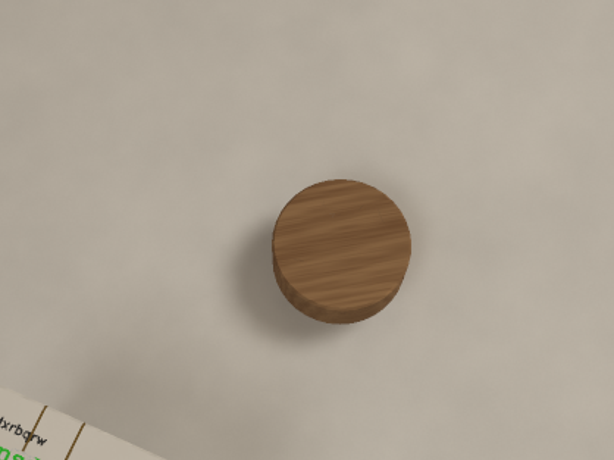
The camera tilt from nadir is 20°.
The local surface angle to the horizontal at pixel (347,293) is 0°.
